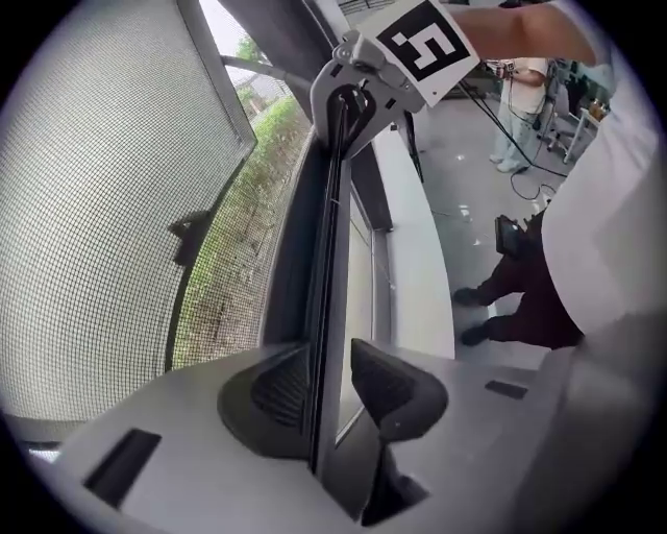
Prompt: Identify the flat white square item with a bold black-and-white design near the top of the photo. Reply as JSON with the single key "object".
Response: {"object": "fiducial marker tag"}

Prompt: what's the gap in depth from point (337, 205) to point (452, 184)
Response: 1.010 meters.

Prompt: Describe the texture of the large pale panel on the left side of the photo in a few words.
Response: fine mesh grid

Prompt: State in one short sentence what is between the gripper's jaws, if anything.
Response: The dark edge of a window frame is between the gripper's jaws.

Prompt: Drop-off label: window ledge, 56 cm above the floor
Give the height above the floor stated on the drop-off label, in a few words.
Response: 56 cm

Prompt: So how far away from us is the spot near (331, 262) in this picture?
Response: 0.139 meters.

